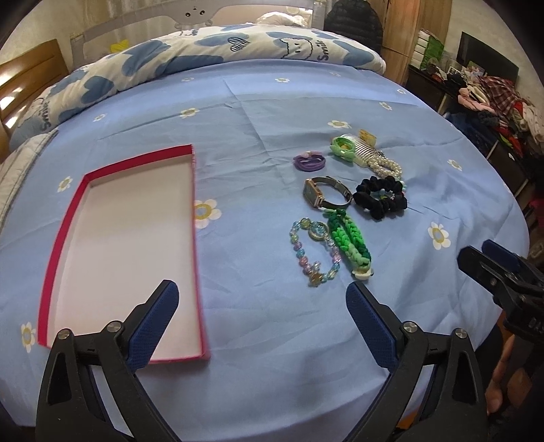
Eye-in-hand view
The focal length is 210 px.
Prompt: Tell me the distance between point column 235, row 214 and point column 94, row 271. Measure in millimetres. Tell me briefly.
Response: Around 191 millimeters, point to point.

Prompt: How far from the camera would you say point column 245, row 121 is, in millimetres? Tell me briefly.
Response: Maybe 377 millimeters.

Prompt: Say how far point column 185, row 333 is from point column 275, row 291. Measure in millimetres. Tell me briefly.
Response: Estimated: 93 millimeters.

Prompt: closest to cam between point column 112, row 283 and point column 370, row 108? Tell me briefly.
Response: Point column 112, row 283, it seems.

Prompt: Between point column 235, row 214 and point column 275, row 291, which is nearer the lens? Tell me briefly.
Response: Looks like point column 275, row 291.

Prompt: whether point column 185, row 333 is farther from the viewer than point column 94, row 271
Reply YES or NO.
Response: NO

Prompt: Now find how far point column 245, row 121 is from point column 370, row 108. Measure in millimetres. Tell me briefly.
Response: Around 378 millimeters.

